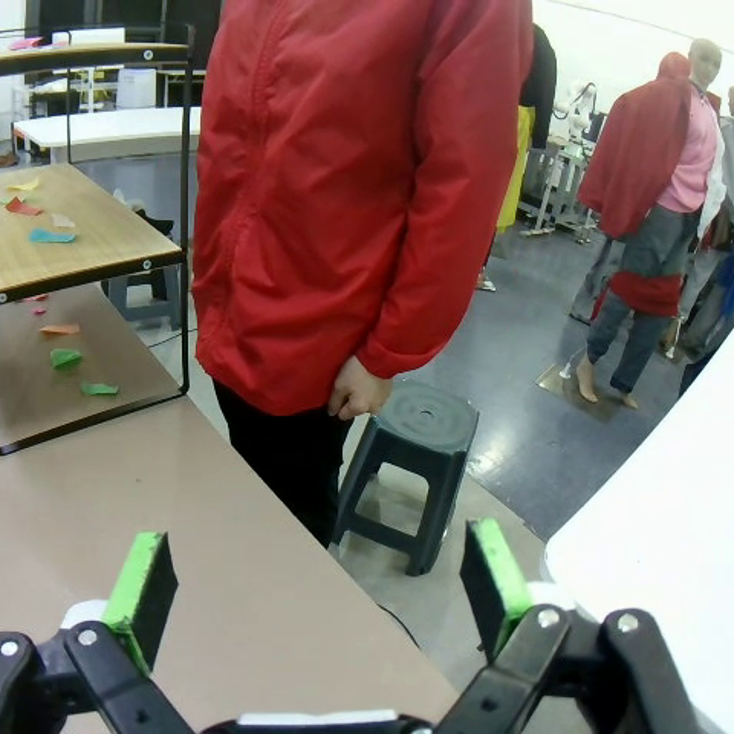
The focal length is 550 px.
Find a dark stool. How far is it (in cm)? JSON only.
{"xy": [422, 435], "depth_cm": 126.5}
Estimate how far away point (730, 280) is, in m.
2.331
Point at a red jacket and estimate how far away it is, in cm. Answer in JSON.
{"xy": [354, 161], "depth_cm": 51.5}
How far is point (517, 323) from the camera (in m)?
2.736
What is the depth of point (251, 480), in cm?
48.5
